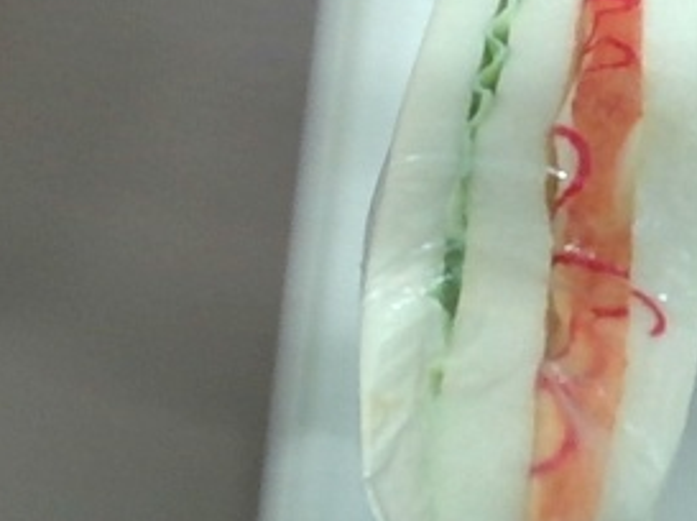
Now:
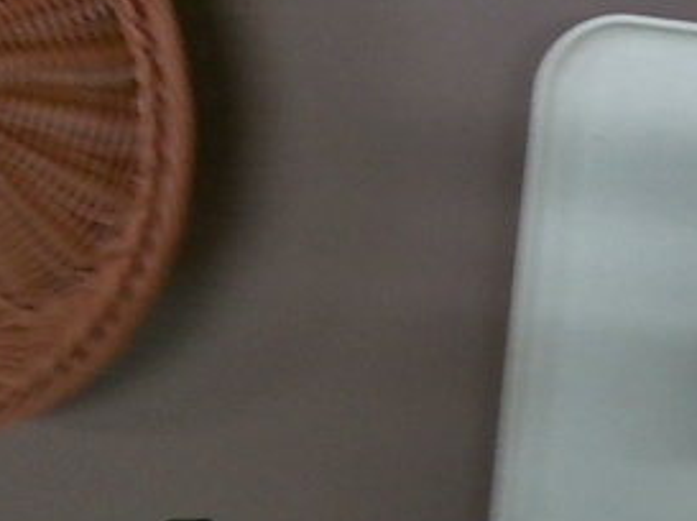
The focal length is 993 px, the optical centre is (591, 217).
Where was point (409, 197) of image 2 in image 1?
[158, 68]
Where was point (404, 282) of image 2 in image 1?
[150, 191]
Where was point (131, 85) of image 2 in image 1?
out of view
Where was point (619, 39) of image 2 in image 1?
out of view
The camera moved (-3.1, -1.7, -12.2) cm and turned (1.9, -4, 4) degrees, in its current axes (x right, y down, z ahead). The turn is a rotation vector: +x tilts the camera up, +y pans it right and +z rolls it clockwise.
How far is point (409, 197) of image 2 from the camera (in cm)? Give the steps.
In image 1: (158, 68)
Lens distortion: small
Without the rotation = (158, 68) rotated by (-1.9, 4, -4) degrees = (232, 132)
Parallax in x = 232 − 409 = -177 px
Pixels from centre = 232 − 591 = -359 px
Depth = (focal length × move right − pixels from centre × move ahead) ÷ parallax = (993 × (-3.1) − (-359) × (-12.2)) ÷ (-177) = (-3078.3 − 4379.8) ÷ (-177) = -7458.1 ÷ (-177) = 42.1 cm
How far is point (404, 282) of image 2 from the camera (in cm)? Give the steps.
In image 1: (150, 191)
Lens distortion: small
Without the rotation = (150, 191) rotated by (-1.9, 4, -4) degrees = (231, 252)
Parallax in x = 231 − 404 = -173 px
Pixels from centre = 231 − 591 = -360 px
Depth = (focal length × move right − pixels from centre × move ahead) ÷ parallax = (993 × (-3.1) − (-360) × (-12.2)) ÷ (-173) = (-3078.3 − 4392) ÷ (-173) = -7470.3 ÷ (-173) = 43.2 cm
